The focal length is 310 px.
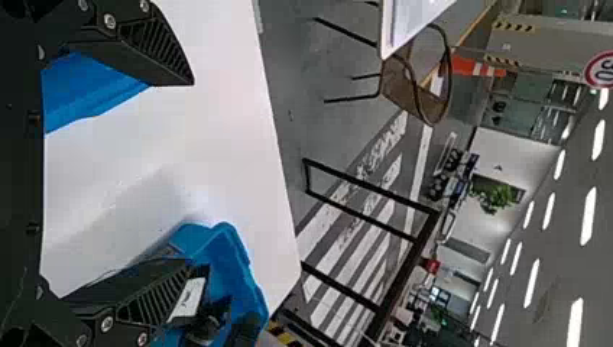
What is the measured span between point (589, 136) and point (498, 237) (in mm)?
3201

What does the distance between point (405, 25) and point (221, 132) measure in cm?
82.1

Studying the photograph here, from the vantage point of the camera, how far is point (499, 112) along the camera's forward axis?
30.601 ft

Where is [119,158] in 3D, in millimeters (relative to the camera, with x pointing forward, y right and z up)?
(346, -209, 16)

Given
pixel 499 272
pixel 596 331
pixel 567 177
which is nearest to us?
pixel 596 331

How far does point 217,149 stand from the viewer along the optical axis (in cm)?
46.4

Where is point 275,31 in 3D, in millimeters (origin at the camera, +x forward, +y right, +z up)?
(1568, -158, 712)

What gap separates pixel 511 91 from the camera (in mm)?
9273

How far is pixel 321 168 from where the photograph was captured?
2110mm

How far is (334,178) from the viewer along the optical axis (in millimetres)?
2761

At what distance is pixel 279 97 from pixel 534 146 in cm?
914.5

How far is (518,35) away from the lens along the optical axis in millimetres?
6527

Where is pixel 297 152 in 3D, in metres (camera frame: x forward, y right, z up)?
(2.115, -0.066, 0.134)

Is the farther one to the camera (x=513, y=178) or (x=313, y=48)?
(x=513, y=178)

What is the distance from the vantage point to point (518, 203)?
27.189ft

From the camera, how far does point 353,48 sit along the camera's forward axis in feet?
7.382

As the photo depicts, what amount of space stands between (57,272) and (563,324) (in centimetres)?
578.7

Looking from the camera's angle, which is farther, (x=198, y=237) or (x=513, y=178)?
(x=513, y=178)

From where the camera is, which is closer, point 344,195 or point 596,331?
point 344,195

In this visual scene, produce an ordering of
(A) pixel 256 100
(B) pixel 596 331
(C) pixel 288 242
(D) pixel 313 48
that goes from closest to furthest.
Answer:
(A) pixel 256 100, (C) pixel 288 242, (D) pixel 313 48, (B) pixel 596 331

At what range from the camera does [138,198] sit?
0.383 meters

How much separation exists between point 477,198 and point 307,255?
7.650 metres

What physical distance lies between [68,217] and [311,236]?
2.518 m
